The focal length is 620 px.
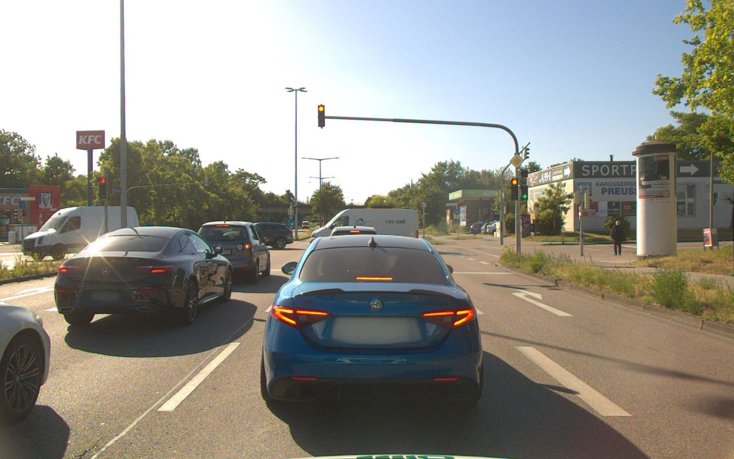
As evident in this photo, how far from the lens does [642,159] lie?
22.8 meters

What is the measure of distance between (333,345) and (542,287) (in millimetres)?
12703

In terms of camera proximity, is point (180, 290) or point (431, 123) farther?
point (431, 123)

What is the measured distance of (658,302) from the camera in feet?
38.7

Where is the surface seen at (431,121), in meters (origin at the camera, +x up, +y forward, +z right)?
(3.99, 24.81, 2.35)

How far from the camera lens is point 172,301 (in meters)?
8.87

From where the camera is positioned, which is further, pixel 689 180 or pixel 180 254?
pixel 689 180

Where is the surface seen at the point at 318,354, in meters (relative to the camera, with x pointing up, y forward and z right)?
(-0.90, 4.50, -0.40)

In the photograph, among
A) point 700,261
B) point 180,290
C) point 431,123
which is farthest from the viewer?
point 431,123

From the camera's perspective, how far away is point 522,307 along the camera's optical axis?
12040 millimetres

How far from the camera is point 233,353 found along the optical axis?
7361 mm

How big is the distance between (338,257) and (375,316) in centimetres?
84

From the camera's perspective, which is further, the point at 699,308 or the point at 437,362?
the point at 699,308

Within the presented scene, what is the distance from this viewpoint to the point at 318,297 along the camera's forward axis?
4.61 metres

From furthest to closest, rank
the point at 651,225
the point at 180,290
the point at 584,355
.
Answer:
the point at 651,225 → the point at 180,290 → the point at 584,355

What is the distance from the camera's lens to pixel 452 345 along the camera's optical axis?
4.61 m

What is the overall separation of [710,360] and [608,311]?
170 inches

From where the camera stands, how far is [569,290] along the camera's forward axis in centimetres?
1539

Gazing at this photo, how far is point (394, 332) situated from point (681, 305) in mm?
8309

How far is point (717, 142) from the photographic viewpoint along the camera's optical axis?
17.6 m

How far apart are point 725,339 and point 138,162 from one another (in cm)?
7038

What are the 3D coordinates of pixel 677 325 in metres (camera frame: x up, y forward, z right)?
(-1.55, 10.09, 4.97)

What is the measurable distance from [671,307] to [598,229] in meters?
46.9
